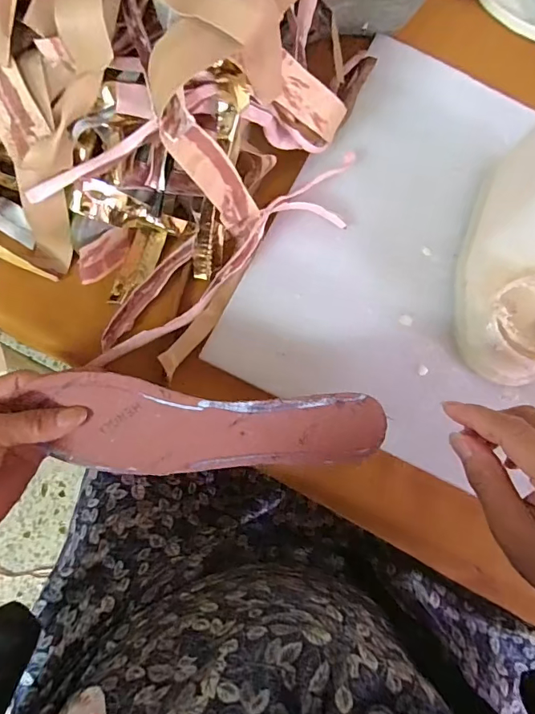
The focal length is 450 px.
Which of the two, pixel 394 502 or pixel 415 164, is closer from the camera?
pixel 394 502

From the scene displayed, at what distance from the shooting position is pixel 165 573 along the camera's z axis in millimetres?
381

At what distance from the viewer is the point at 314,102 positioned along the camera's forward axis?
1.126 ft

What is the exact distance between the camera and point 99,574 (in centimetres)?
37.9

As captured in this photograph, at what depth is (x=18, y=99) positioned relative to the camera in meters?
0.271

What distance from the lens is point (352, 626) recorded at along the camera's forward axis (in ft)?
1.005

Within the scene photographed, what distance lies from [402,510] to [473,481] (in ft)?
0.366

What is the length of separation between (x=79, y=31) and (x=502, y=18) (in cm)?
45.6

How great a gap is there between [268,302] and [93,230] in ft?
0.454

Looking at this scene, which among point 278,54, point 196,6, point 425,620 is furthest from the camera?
point 425,620

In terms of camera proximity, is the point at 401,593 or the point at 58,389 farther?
the point at 401,593

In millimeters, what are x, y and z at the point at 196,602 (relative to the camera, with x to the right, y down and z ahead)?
(-52, 181, 330)

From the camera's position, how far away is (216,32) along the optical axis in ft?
0.812

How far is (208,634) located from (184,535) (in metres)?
0.127

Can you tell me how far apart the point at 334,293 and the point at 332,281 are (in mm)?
10

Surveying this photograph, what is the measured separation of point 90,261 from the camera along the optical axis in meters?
0.323

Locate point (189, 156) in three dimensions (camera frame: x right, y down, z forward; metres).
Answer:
(-0.048, -0.123, 0.283)

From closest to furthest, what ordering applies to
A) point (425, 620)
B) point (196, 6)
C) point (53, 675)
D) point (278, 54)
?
point (196, 6) → point (278, 54) → point (53, 675) → point (425, 620)

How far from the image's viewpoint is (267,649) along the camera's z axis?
248mm

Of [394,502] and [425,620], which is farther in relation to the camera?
[425,620]

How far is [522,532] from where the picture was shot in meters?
0.233

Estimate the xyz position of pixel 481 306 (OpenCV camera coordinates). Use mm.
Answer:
(166, -38, 354)

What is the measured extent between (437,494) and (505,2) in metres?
0.500
